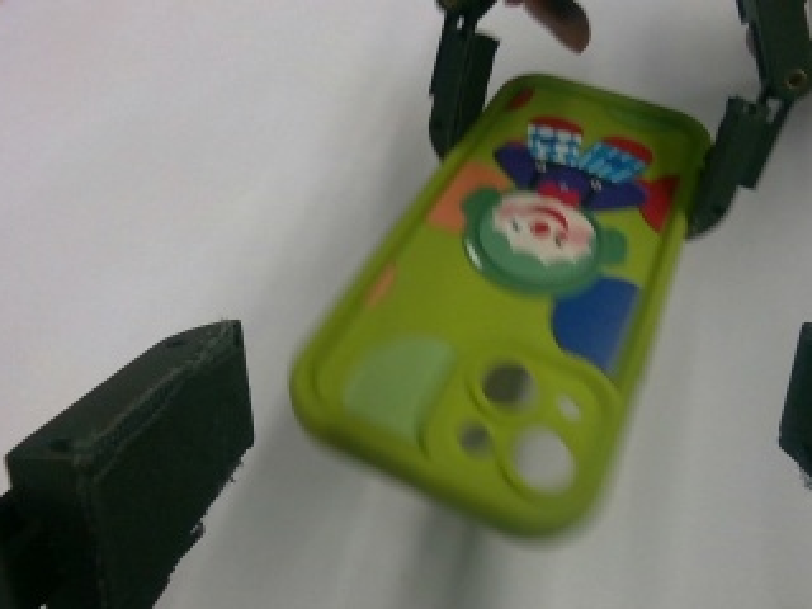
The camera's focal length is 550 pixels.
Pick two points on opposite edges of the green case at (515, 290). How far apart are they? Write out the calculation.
Physical span ~ 7.1 cm
Edge pixels: (386, 239), (648, 343)
Span in pixels = sqrt((648 - 386)**2 + (343 - 239)**2) = 282 px
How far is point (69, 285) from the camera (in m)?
0.227
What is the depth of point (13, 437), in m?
0.192
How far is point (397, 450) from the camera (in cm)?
11.2
